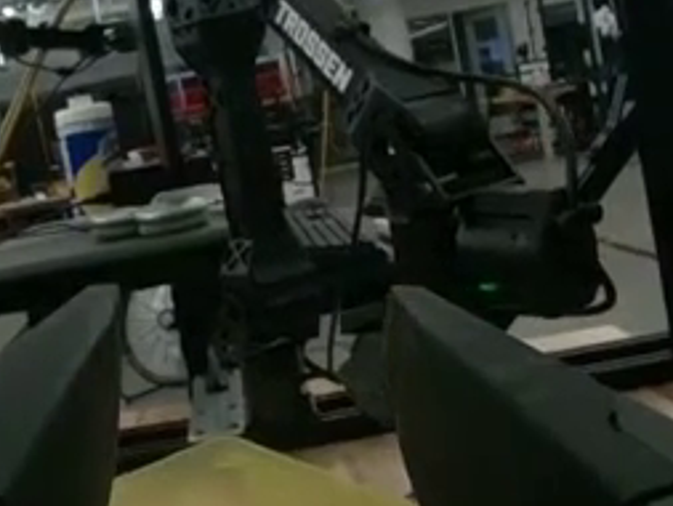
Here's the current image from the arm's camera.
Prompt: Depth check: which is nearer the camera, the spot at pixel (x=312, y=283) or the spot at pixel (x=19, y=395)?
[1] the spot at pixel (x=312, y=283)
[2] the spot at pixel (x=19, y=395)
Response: 2

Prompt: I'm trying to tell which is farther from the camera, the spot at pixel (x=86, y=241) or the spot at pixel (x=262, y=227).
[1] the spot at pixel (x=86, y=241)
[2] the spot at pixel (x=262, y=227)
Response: 1

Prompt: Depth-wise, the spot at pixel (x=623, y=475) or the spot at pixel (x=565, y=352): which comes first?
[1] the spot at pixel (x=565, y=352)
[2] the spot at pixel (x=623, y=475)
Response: 2

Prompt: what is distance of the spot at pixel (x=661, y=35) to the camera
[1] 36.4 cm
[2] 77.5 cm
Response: 2

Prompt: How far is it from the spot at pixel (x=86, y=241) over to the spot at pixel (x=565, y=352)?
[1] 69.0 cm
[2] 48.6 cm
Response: 1

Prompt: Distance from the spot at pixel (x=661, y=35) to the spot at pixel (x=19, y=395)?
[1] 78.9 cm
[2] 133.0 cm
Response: 1

